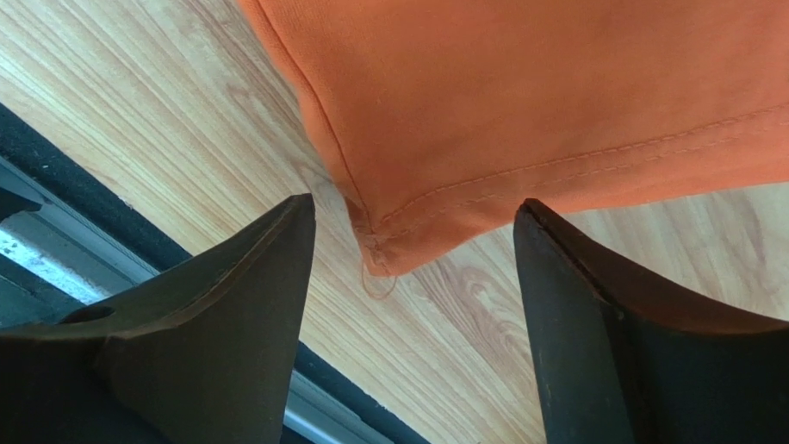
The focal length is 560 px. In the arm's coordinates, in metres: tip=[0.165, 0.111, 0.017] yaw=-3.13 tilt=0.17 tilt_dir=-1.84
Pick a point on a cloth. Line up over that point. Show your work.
Cloth: at (583, 21)
Spot straight below the gripper: (410, 180)
Offset right in the picture: about 0.041 m
Offset up in the picture: about 0.049 m
Picture right, in the arm's axes = (cos(yaw), sin(yaw)) = (cos(-3.13), sin(-3.13)) = (-1.000, -0.012)
Picture up, in the arm's axes = (-sin(yaw), cos(yaw)) = (0.012, -1.000)
Move = offset right * picture right + offset up * picture up = 0.041 * (-1.000, -0.012) + 0.049 * (0.012, -1.000) = (-0.040, -0.049) m
New position = tip + move = (0.165, 0.111) + (-0.040, -0.049) = (0.125, 0.062) m
Length of the move = sqrt((-0.040)^2 + (-0.049)^2) = 0.063 m
Lined up to begin with (within 0.02 m)? 0.063 >= 0.02, so no
